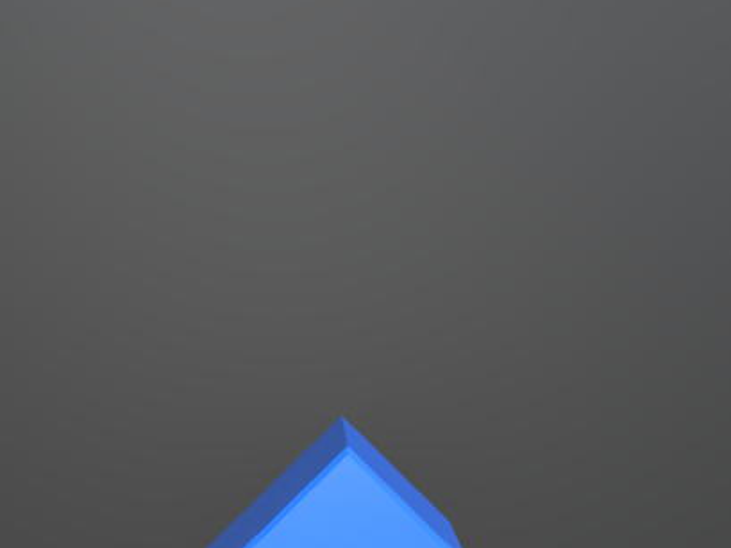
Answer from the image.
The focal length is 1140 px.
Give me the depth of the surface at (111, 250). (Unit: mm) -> The camera is 240 mm from the surface at (111, 250).
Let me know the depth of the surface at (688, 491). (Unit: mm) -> Maybe 251 mm.
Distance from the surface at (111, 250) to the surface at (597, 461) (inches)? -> It's about 4.5 in.
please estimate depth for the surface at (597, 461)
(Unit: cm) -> About 24.9 cm.
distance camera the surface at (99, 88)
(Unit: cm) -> The depth is 23.8 cm.
